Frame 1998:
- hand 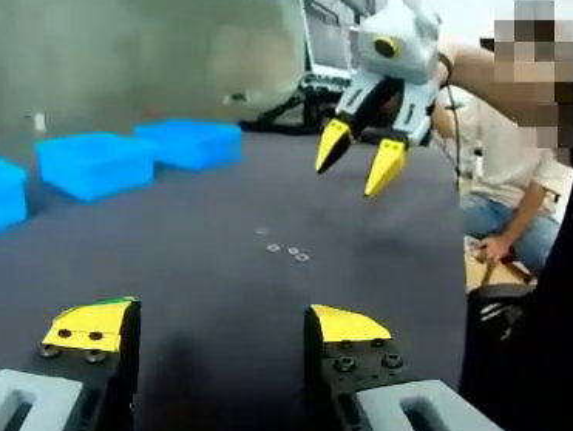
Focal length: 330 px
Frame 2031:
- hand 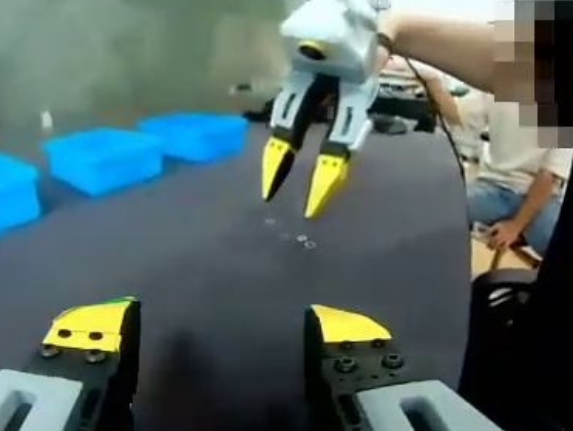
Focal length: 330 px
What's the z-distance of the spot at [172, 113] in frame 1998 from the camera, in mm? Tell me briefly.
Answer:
It's roughly 821 millimeters from the lens.
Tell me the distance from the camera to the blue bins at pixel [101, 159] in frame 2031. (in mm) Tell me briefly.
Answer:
322 millimeters or so.
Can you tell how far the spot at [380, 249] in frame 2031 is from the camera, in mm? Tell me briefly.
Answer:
It's 263 millimeters away.
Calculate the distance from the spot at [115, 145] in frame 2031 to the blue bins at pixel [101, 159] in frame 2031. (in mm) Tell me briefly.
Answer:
approx 136 millimeters
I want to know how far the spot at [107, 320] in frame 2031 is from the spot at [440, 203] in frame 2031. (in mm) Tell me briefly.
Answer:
I'd say 360 millimeters.
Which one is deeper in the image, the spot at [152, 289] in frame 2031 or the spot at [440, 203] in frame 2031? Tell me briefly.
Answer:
the spot at [440, 203] in frame 2031
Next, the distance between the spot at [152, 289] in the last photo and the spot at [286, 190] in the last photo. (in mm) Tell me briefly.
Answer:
Around 213 millimeters, point to point.
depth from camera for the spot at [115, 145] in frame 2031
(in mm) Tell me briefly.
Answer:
I'd say 440 millimeters.
